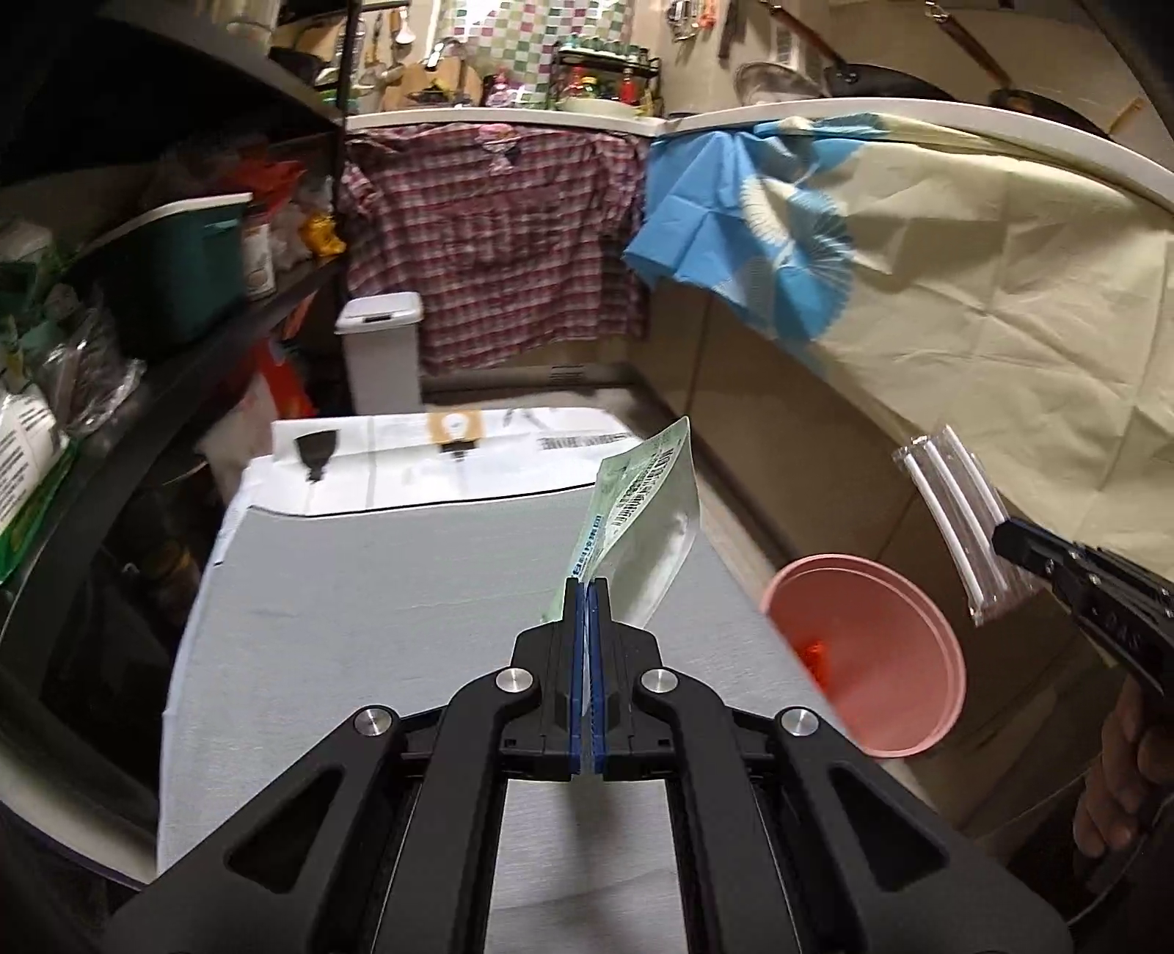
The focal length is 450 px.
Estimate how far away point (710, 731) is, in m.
0.065
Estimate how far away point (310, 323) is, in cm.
91.0
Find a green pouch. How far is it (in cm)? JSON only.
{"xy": [645, 530], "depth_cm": 14.7}
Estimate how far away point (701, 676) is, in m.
0.287
